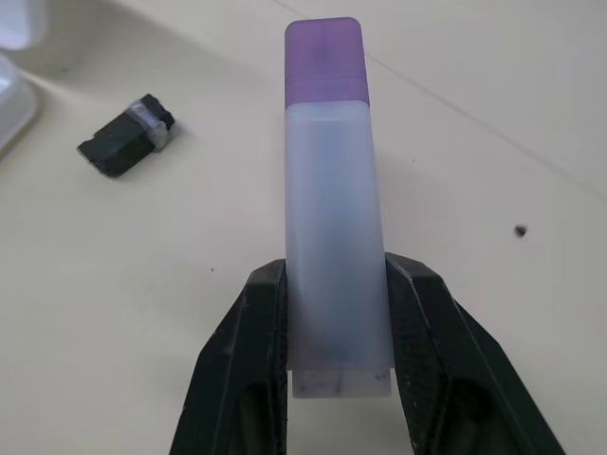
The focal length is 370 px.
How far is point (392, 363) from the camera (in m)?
0.081
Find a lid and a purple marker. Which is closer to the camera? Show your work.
Lid: pixel (325, 70), depth ≈ 10.3 cm
Purple marker: pixel (340, 336), depth ≈ 8.2 cm
Comparison: 8.2 < 10.3
Answer: purple marker
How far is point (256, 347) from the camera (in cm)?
6.3
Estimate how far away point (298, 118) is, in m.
0.098
